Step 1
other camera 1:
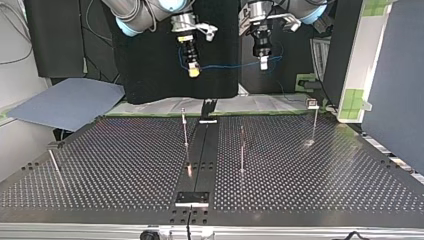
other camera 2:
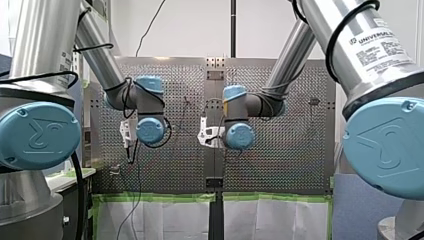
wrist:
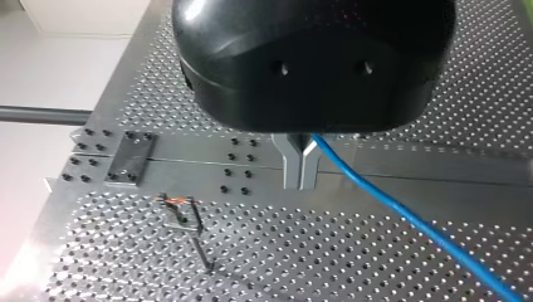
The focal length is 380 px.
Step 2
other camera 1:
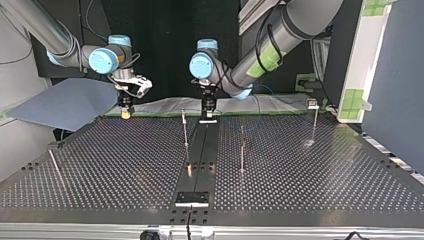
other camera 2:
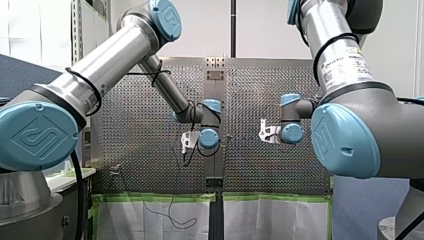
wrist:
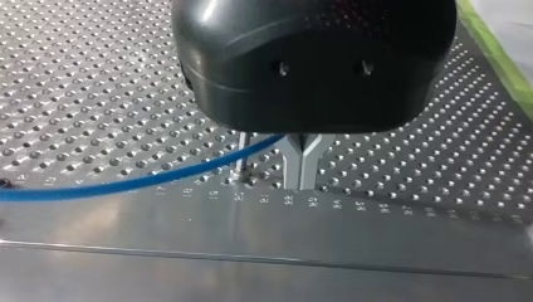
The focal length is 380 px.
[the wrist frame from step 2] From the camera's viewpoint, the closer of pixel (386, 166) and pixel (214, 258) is pixel (214, 258).
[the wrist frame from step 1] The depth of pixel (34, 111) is 70.4cm.
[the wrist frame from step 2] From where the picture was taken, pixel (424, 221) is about 31.1cm away.
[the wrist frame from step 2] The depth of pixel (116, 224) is 26.7cm.
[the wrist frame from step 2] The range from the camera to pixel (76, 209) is 27.0cm.
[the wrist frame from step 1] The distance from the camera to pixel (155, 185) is 56.2cm.
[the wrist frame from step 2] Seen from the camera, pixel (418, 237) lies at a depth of 29.9cm.
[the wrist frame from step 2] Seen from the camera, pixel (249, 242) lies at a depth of 27.2cm.
